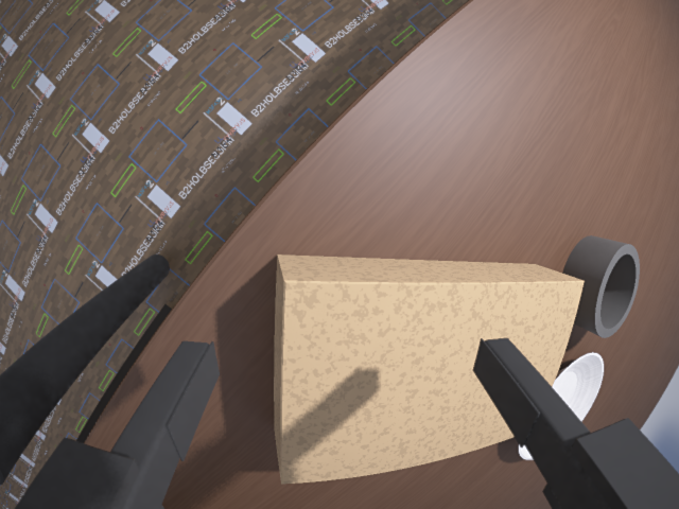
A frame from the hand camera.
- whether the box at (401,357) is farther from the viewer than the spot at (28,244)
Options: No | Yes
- No
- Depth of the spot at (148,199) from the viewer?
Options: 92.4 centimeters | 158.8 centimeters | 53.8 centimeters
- 92.4 centimeters
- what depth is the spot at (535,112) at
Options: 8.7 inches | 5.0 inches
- 8.7 inches
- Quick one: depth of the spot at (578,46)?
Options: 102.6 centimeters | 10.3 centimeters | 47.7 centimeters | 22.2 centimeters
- 22.2 centimeters
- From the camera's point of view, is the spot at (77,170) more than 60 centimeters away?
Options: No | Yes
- Yes
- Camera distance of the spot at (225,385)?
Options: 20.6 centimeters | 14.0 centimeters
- 20.6 centimeters
